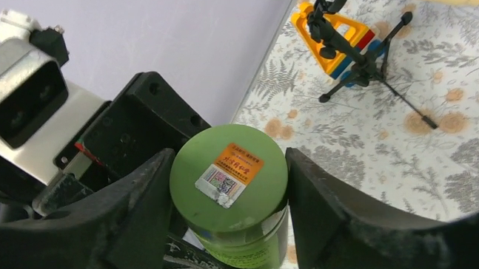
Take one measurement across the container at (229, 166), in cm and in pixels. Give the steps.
Actual size ≈ 4.4 cm
Edges: (174, 203), (286, 203)
Apparent size = 286 − 174 = 112 px
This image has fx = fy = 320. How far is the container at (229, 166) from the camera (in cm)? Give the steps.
Depth = focal length × actual size ÷ apparent size = 320 × 4.4 ÷ 112 = 12.6 cm
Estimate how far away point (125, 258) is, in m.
0.081
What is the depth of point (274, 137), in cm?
64.8
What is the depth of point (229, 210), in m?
0.120
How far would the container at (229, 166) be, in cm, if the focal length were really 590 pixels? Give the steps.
Depth = focal length × actual size ÷ apparent size = 590 × 4.4 ÷ 112 = 23.2 cm
